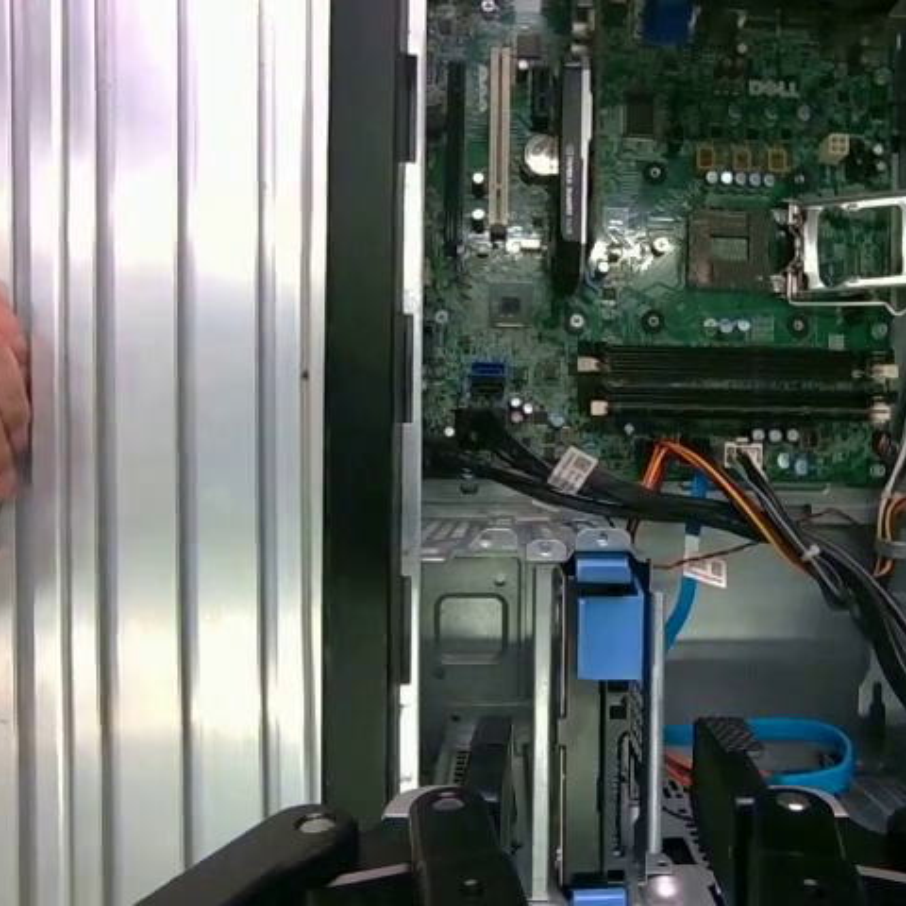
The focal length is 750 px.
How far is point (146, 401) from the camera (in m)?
0.376
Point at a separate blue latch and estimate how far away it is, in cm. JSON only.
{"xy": [610, 599], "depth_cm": 23.4}
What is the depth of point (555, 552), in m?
0.231
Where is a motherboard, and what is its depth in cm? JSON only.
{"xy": [623, 146], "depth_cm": 37.5}
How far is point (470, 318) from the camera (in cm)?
36.9
